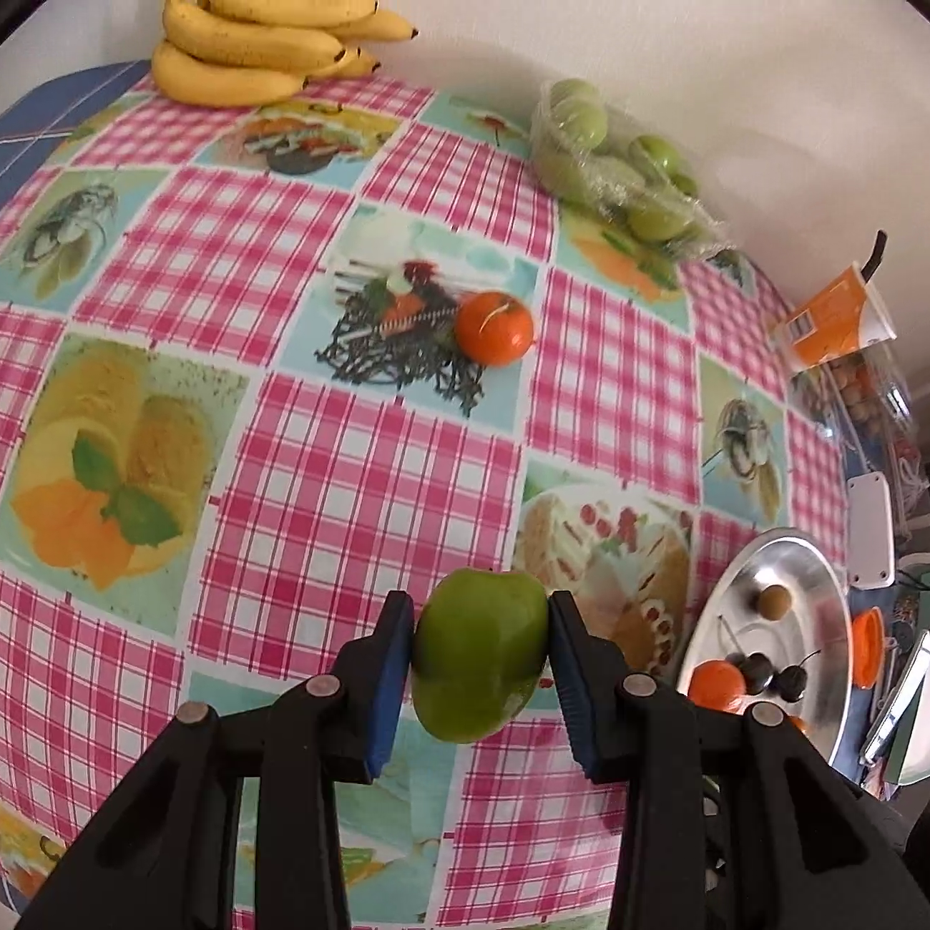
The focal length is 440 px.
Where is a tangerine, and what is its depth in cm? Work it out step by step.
Location: (491, 324)
Endpoints: (454, 329), (533, 329)
Apparent size = 533 - 454 = 79 px
Real size ≈ 3.6 cm
Depth = focal length · real size / apparent size = 440 · 3.6 / 79 = 20.1 cm
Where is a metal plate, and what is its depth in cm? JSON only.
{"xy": [817, 621], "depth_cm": 25.6}
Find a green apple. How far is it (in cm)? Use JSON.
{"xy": [483, 624], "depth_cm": 10.7}
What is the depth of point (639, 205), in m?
0.25
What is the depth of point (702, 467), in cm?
25.3
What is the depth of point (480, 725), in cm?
10.8
